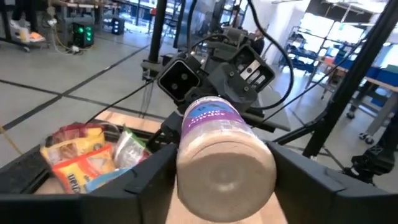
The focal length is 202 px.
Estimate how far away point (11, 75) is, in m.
2.504
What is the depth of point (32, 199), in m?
0.035
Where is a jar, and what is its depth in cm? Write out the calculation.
Location: (217, 130)
Endpoints: (177, 153), (276, 168)
Apparent span = √((276 - 177)² + (168 - 153)²) = 100 px
Actual span ≈ 4.4 cm
Depth = focal length · actual span / apparent span = 202 · 4.4 / 100 = 8.9 cm
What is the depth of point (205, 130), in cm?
9.4
